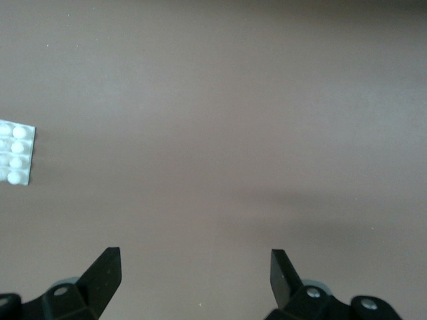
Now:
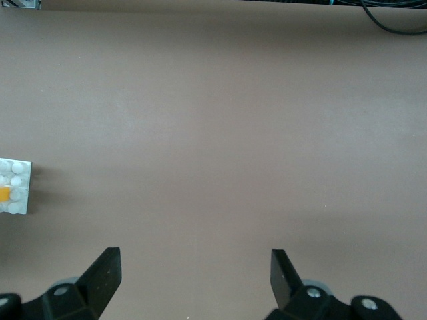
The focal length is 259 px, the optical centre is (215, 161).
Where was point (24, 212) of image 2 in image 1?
[25, 183]
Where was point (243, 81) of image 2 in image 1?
[280, 54]
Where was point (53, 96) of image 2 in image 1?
[62, 53]
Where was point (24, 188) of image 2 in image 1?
[26, 156]
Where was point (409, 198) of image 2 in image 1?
out of view
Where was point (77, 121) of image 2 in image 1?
[89, 84]
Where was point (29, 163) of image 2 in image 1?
[32, 127]
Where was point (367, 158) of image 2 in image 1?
[406, 152]
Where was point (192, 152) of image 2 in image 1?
[217, 130]
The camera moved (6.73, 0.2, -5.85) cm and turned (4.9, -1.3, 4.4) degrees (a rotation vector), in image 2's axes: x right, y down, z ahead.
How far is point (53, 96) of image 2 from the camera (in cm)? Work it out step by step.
In image 1: (62, 53)
Lens distortion: small
With the camera's turn undone = (62, 53) rotated by (-4.9, 1.3, -4.4) degrees = (67, 91)
Disparity in x = 67 − 53 = 14 px
Pixels from centre = 67 − 215 = -148 px
Depth = (focal length × move right − pixels from centre × move ahead) ÷ disparity = (259 × 6.73 − (-148) × (-5.85)) ÷ 14 = (1743.07 − 865.8) ÷ 14 = 877.27 ÷ 14 = 62.7 cm
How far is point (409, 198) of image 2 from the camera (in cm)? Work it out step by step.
In image 1: out of view, so can't triangulate
Estimated depth ≈ 60.4 cm
